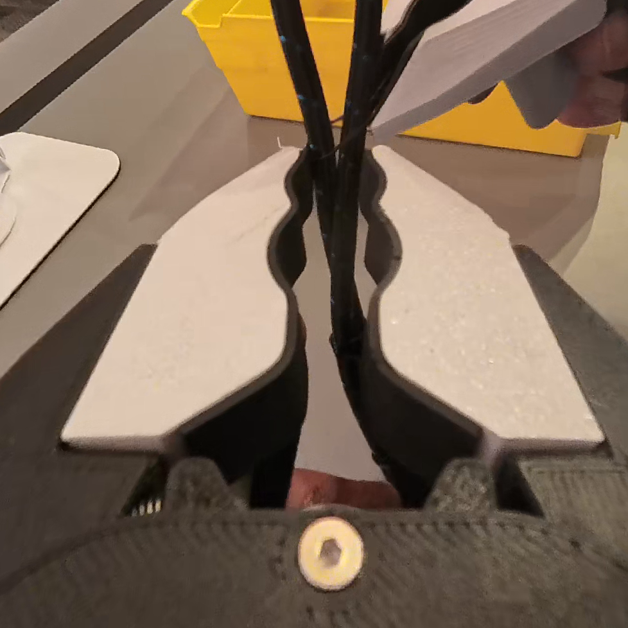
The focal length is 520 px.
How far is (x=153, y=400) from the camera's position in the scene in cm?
7.2

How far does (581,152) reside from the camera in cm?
32.7

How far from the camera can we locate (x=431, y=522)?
0.187 ft

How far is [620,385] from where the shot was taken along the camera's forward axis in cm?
7.1

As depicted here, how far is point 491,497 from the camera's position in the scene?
0.062 m

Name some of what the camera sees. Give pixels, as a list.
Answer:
- folded black cable (334, 6)

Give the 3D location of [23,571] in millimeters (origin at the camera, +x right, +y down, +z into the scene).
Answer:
(-27, 22, 56)

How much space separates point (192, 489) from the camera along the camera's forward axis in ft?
0.210

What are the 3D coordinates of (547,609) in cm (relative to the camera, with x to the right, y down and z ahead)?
(2.1, 2.4, 5.2)

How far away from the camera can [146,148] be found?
1.412 feet

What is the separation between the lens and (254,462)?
0.268 ft
